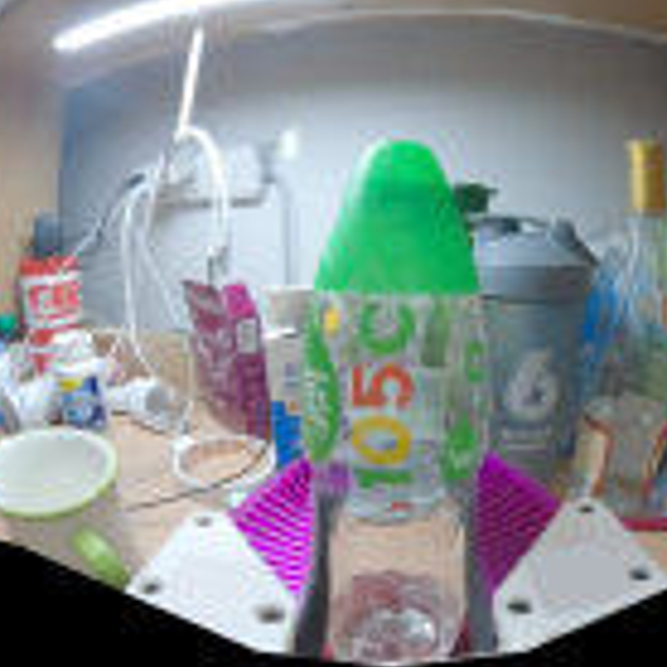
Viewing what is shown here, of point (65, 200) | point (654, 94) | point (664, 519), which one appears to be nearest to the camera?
point (664, 519)

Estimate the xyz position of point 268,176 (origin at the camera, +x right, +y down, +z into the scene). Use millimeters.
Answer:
(-96, -215, 558)

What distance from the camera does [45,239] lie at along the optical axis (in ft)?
1.504

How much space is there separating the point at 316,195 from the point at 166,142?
27.3 cm

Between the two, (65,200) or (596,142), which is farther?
(65,200)

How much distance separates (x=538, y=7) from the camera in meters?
0.294

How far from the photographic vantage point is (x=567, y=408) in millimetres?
258

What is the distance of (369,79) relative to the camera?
1.616ft

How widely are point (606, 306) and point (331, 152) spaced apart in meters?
0.404

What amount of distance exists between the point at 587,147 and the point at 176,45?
561mm

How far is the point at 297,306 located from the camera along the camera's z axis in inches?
12.88

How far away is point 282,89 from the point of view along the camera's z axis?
522mm

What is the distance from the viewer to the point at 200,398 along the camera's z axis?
1.673ft

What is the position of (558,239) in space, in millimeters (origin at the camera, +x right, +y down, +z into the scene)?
(141, -57, 235)

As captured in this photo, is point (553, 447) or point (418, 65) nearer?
point (553, 447)

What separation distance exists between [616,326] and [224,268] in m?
0.305

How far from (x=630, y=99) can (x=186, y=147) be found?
65.2 centimetres

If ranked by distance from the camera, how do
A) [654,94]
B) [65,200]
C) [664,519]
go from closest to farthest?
1. [664,519]
2. [654,94]
3. [65,200]

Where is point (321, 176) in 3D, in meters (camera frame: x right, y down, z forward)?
(-0.020, -0.209, 0.542)

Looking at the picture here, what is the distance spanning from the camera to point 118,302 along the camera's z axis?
0.660 metres

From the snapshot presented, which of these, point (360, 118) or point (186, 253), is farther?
point (186, 253)

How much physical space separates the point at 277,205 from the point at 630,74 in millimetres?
545

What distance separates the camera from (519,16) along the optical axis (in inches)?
12.90
